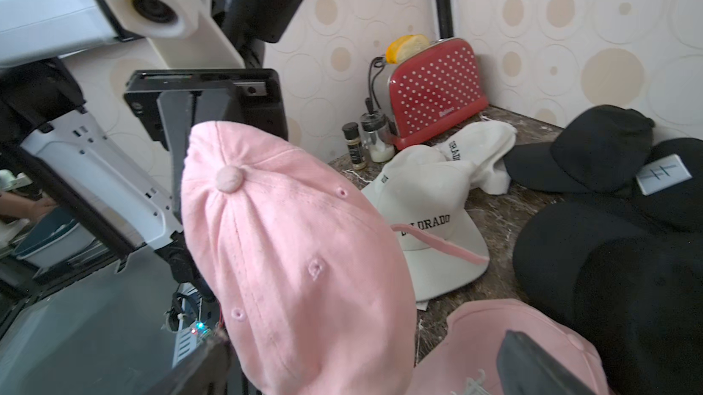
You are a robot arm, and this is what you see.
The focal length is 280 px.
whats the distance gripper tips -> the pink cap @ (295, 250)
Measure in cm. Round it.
Something like 7 cm.
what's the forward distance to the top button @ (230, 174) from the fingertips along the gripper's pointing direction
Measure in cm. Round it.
The top button @ (230, 174) is 8 cm ahead.
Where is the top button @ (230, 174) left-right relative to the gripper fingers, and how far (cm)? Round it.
Should be 7 cm to the left.
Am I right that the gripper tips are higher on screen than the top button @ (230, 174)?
No.
